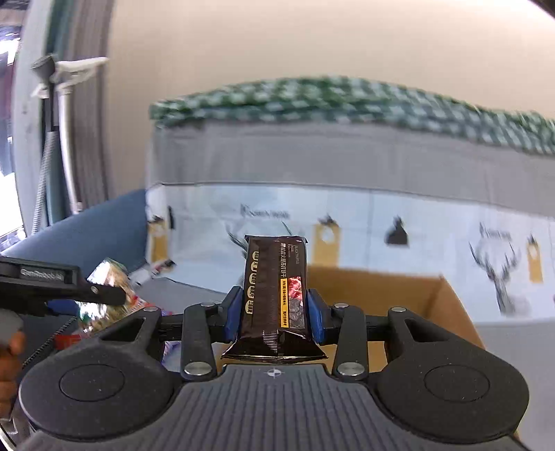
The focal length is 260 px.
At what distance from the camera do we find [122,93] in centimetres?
81.3

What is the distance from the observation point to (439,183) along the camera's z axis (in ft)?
1.728

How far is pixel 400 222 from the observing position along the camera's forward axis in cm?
54.7

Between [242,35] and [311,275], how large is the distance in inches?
31.23

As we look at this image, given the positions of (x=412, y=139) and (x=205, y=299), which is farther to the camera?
(x=412, y=139)

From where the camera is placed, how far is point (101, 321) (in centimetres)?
19.0

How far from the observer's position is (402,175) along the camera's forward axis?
0.547m

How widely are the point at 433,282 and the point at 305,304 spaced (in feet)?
1.045

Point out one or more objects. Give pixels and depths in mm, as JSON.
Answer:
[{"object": "tall dark brown snack packet", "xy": [275, 291], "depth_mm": 125}]

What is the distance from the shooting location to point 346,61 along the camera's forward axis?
65.0 centimetres

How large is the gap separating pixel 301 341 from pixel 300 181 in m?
0.531

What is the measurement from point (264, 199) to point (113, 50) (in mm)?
991

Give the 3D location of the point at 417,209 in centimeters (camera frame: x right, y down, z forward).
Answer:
(33.1, -5.5, 53.8)

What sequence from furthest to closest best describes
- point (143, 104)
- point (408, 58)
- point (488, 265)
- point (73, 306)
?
point (143, 104)
point (408, 58)
point (488, 265)
point (73, 306)

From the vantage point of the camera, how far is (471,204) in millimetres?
503

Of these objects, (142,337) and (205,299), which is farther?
(205,299)

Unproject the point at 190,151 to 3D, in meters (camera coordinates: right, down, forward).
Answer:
(-0.226, -0.217, 0.645)

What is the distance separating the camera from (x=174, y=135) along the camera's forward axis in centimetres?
63.6
